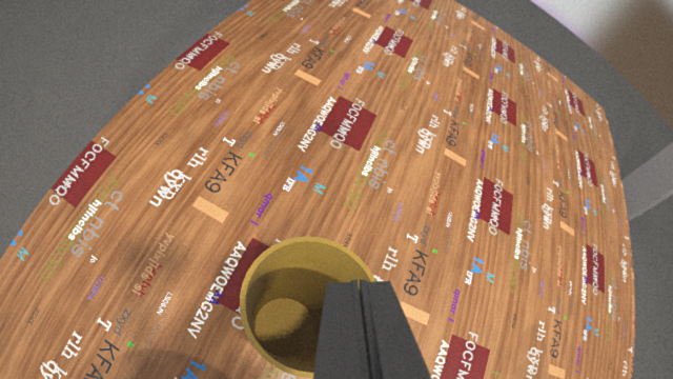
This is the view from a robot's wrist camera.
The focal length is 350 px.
proximity winner point 324,226 vs the cup at 293,298: the cup at 293,298
depth at point 552,188: 46.3 cm
nearer to lens (point 284,10 / point 35,122): point 284,10
farther one between point 533,320 and point 555,130: point 555,130
